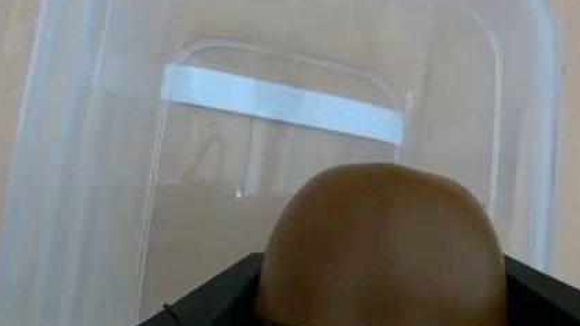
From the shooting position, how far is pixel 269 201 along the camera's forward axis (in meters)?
0.147

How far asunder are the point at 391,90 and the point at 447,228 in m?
0.092

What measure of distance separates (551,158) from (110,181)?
0.166 metres

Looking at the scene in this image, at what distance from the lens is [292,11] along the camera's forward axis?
156mm

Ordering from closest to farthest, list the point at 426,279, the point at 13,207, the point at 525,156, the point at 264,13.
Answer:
1. the point at 426,279
2. the point at 13,207
3. the point at 264,13
4. the point at 525,156

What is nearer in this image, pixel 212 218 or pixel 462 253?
pixel 462 253

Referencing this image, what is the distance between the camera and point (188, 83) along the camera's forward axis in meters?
0.145

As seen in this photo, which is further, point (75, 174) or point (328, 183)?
point (75, 174)

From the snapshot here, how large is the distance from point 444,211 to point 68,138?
10.8 centimetres

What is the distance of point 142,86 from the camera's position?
0.141 metres

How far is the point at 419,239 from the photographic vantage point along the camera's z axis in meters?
0.076

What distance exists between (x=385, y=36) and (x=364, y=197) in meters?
0.100

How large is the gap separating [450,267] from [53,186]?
4.37 inches

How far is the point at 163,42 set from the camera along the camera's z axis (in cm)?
14.4

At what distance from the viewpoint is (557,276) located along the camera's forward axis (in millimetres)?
172

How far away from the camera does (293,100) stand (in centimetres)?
15.2

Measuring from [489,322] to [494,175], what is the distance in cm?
10.6

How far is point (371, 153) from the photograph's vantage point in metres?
0.158

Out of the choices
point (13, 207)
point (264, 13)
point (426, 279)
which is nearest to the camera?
point (426, 279)

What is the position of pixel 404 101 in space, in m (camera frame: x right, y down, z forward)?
(0.042, -0.022, 0.163)

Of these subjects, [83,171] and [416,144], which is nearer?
[83,171]

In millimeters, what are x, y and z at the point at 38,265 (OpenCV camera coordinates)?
(-70, 29, 129)

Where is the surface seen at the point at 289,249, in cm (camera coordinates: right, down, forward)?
(0.0, 1.6, 8.1)
